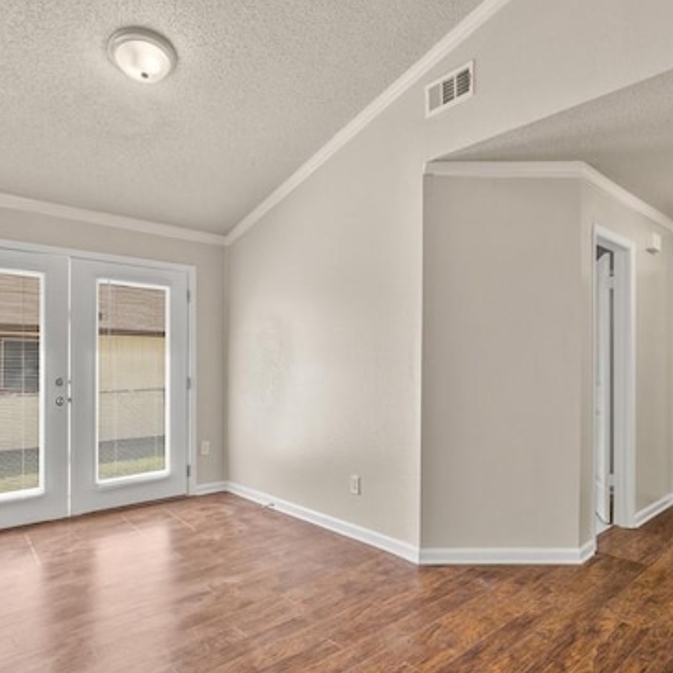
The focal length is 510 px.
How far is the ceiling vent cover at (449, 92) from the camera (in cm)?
298.4
